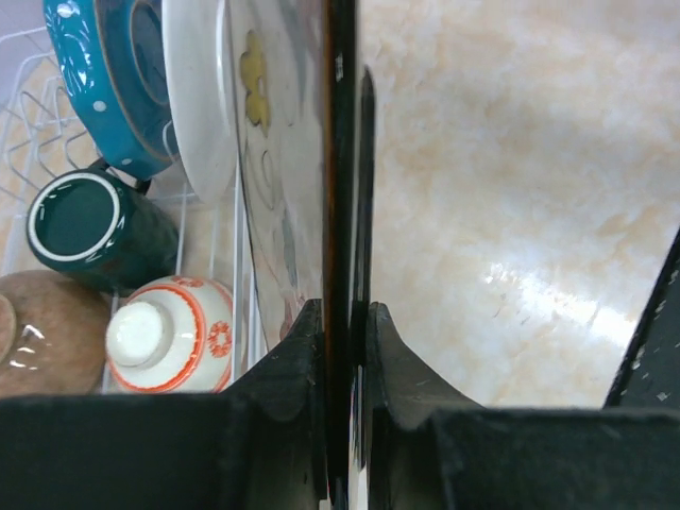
The white plate @ (198, 96) vs the surface at (499, 358), which is nearer the lens? If something is missing from the image, reply 'not visible'.
The white plate @ (198, 96)
Give a pixel on the dark green mug, and its distance along the optical axis in mm. If something is missing from the image, reply 'not visible'.
(96, 223), 336 millimeters
Please report the distance between the lens and the orange-and-white bowl. No need to be exact. If something is missing from the image, reply 'not visible'.
~328 millimeters
Can you tell me which is farther away, the surface at (448, 388) or the surface at (655, 282)?
The surface at (655, 282)
how far between the surface at (201, 20) and the surface at (611, 32)
No need to be exact.
~365 millimeters
